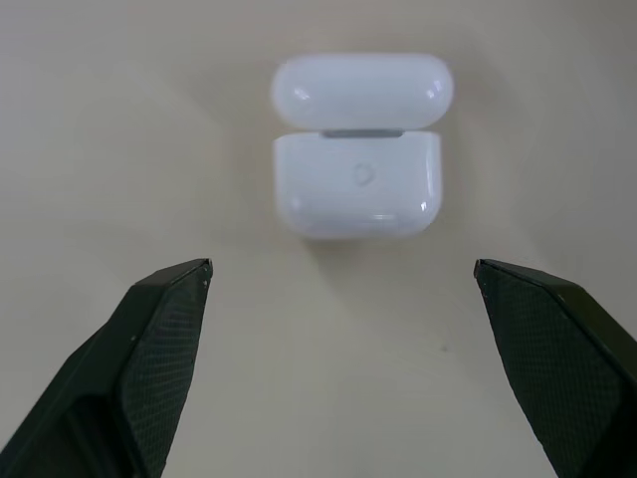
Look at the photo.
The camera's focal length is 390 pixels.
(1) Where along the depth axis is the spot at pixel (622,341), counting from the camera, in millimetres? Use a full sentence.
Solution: The estimated depth of the spot at pixel (622,341) from the camera is 62 mm.
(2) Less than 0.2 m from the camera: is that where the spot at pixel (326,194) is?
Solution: Yes
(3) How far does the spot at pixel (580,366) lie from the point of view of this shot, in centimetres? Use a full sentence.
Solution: The camera is separated from the spot at pixel (580,366) by 6.5 cm.
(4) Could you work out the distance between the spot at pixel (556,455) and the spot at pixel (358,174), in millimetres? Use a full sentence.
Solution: Measured point to point, the spot at pixel (556,455) and the spot at pixel (358,174) are 74 mm apart.
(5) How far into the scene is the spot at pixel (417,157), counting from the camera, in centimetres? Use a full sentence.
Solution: Measured from the camera, the spot at pixel (417,157) is 10.4 cm away.
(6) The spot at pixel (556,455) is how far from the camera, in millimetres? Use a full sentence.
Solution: The spot at pixel (556,455) sits 68 mm from the camera.
